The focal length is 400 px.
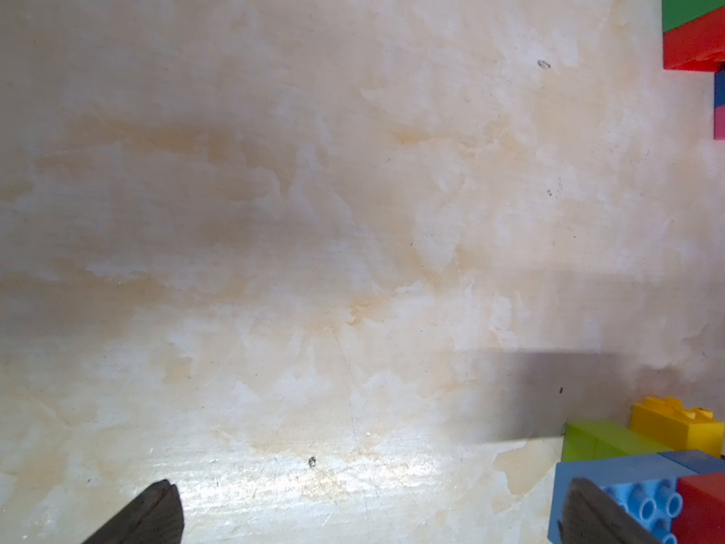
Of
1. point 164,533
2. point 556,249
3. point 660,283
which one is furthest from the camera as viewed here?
point 660,283

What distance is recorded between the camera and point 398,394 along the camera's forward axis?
0.596 feet

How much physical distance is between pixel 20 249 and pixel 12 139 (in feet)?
0.105

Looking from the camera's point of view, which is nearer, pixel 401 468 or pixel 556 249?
pixel 401 468

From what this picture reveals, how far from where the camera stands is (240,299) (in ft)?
0.507

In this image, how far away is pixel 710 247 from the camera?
0.258m

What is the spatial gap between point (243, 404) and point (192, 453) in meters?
0.024

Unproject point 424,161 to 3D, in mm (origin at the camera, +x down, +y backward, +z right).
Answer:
(-46, -180, 28)

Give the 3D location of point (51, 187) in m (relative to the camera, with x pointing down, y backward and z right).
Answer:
(-0.026, -0.131, -0.100)

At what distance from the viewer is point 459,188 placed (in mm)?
187

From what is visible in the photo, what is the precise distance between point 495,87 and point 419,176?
0.188 feet

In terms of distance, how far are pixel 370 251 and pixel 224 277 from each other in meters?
0.060

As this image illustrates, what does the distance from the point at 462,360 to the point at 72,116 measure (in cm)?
17.8

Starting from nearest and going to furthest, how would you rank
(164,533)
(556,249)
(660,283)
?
(164,533)
(556,249)
(660,283)

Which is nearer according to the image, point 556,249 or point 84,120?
point 84,120

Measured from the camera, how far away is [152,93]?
0.140 metres

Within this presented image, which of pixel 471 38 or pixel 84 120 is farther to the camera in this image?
pixel 471 38

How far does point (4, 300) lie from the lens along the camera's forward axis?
12.9 cm

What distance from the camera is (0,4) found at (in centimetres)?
12.4

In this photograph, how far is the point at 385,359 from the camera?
0.178m

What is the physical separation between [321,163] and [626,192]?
0.583 ft

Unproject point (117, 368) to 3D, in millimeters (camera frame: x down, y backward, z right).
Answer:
(32, -141, -86)

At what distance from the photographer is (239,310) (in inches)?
6.09
